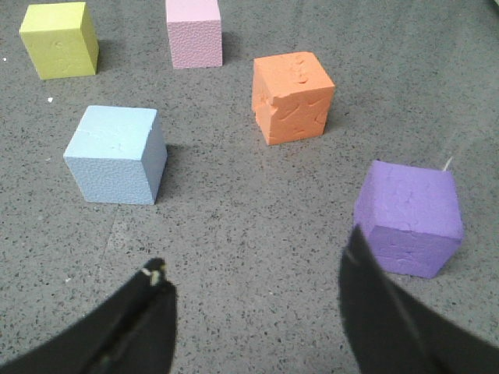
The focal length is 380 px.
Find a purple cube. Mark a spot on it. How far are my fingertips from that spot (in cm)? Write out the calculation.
Where the fingertips would meet: at (257, 283), depth ≈ 11.7 cm
Purple cube: at (408, 216), depth ≈ 25.9 cm
Forward = object depth - fingertip depth = 25.9 - 11.7 = 14.2 cm
Right of the fingertips ≈ 10.5 cm
Down from the fingertips ≈ -0.6 cm
Distance = sqrt(forward^2 + right^2 + down^2) = sqrt(14.2^2 + 10.5^2 + (-0.6)^2) = 17.7 cm
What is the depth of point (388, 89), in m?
0.445
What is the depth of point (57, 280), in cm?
28.8
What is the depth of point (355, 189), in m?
0.347
